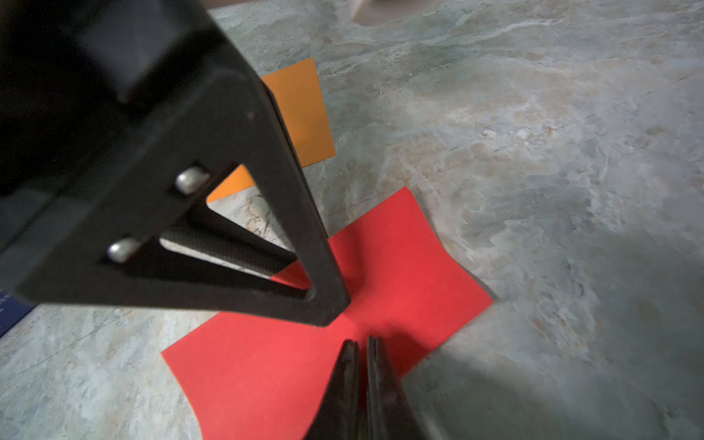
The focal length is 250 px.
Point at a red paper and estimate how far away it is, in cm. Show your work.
Location: (250, 365)
Opposite edges: (198, 420), (445, 252)
Apparent size = √((445 - 198)² + (420 - 252)²) = 299 px
Real size ≈ 12.1 cm
Depth = focal length × real size / apparent size = 250 × 12.1 / 299 = 10.1 cm
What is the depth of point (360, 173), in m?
0.140
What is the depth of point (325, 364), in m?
0.096
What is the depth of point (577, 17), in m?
0.163
